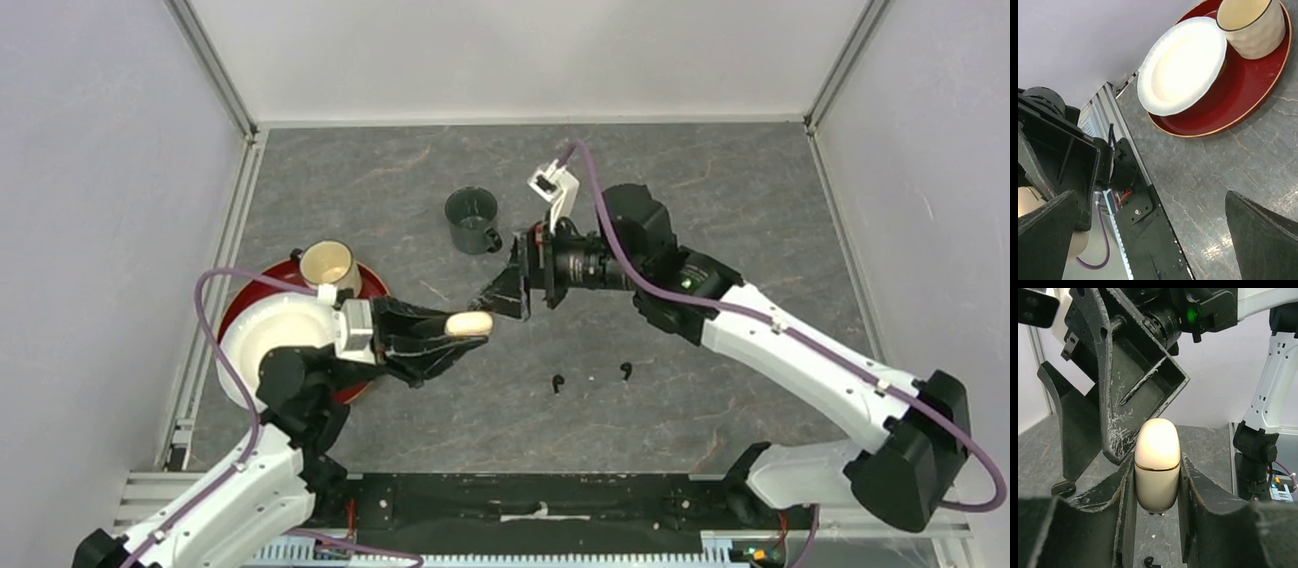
- What depth does the camera see the cream cup seen at (1251, 23) at in centimeters?
- 36.8 cm
- how far ahead along the gripper direction is the white plate seen at (1182, 64)
In centimeters, please.
- 41.5 cm
- What is the projected distance from the fingertips to the red tray seen at (1249, 87) along the approach direction in centimeters?
- 29.8 cm
- Right or left: which way to slide the gripper toward the red tray seen at (1249, 87)?
- right
- To center the gripper on the white plate seen at (1182, 64), go left or right?
- right
